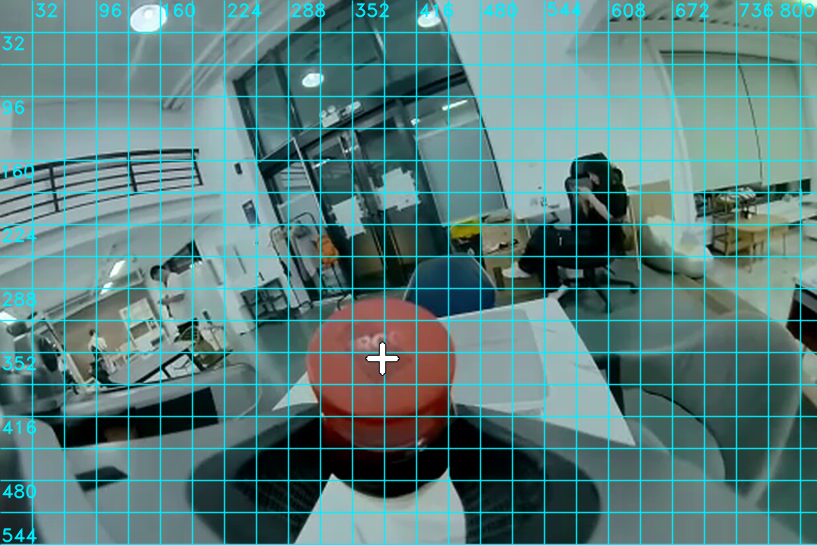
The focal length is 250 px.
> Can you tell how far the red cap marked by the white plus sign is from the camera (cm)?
It's roughly 11 cm from the lens.
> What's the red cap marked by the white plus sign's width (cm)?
I'd say 6 cm.
